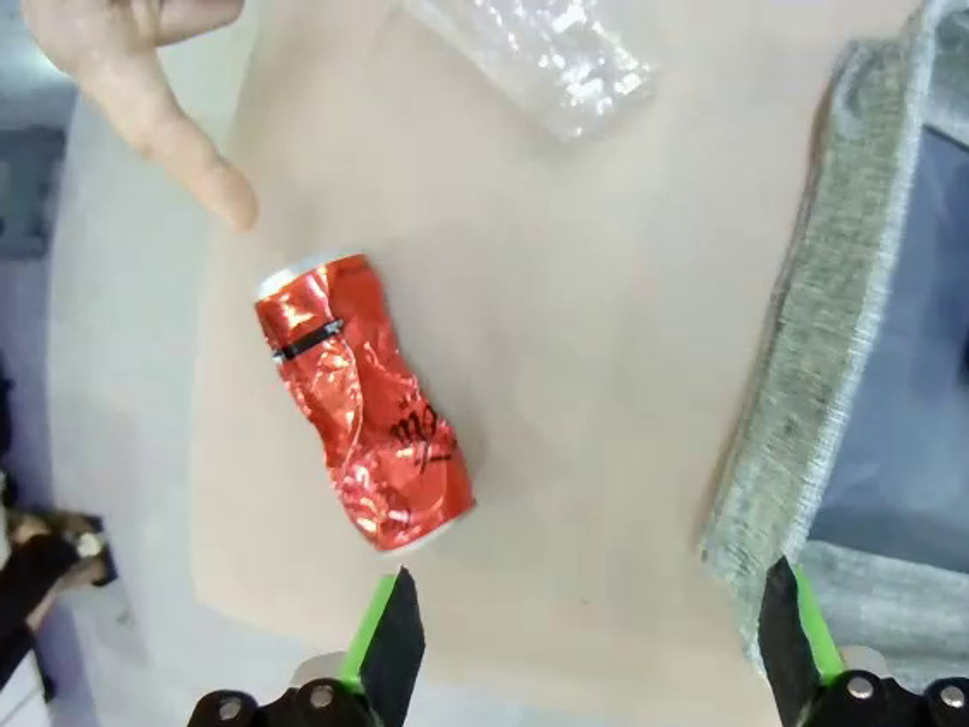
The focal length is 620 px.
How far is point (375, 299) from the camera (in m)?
0.25
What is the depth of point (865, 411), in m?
0.27
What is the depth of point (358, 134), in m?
0.25
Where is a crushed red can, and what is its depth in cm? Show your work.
Location: (396, 463)
Edge pixels: (314, 424), (415, 374)
Size in pixels = √((415 − 314)² + (424 − 374)²) = 113 px
Physical size ≈ 4.9 cm
Depth = focal length × physical size / size in pixels = 620 × 4.9 / 113 = 26.9 cm
